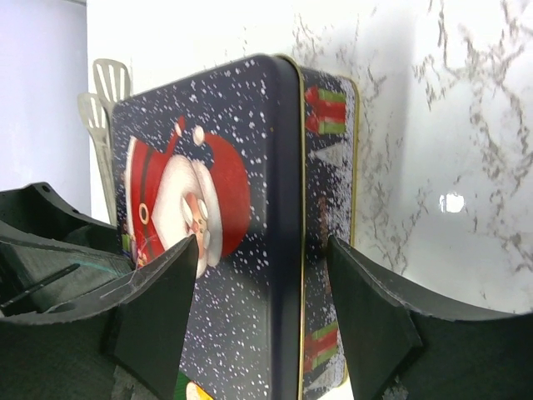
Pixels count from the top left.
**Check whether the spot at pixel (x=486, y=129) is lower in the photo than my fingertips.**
No.

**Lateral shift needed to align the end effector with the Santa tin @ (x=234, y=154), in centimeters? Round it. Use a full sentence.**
Lining my fingers up with the Santa tin @ (x=234, y=154) takes a sideways move of 1 cm left.

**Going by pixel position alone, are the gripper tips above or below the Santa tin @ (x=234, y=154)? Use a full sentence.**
The gripper tips appear below the Santa tin @ (x=234, y=154) in the photo.

